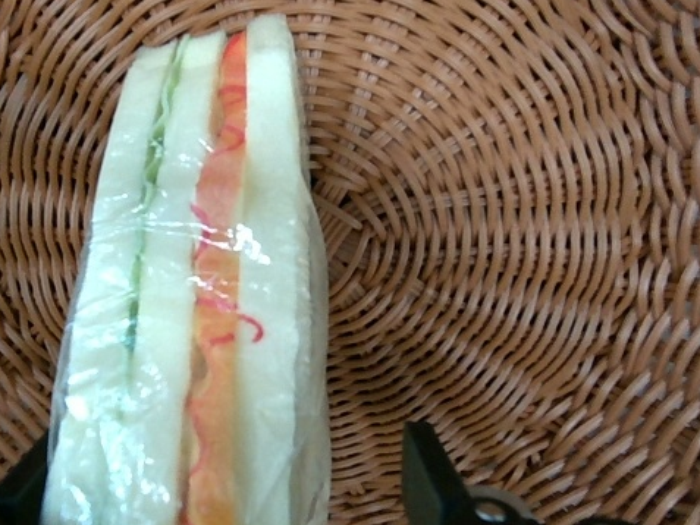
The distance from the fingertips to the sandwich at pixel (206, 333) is 6 cm.
